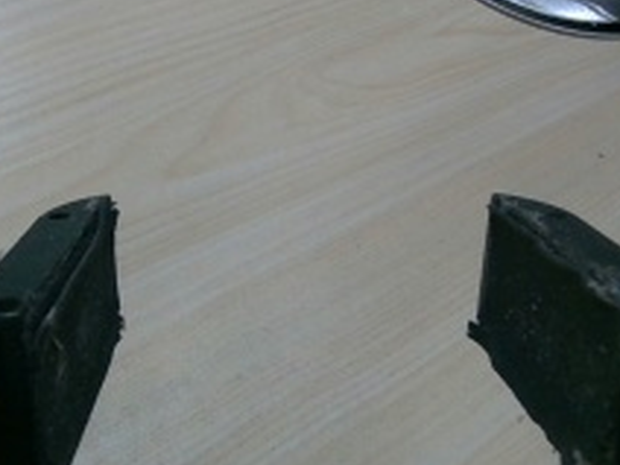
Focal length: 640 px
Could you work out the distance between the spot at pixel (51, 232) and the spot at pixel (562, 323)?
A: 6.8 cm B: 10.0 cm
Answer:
A
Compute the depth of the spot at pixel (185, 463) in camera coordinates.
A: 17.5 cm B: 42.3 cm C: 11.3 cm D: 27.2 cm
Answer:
A
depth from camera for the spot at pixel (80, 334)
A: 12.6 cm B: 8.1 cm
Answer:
B
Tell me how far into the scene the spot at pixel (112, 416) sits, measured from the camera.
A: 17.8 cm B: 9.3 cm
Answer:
A
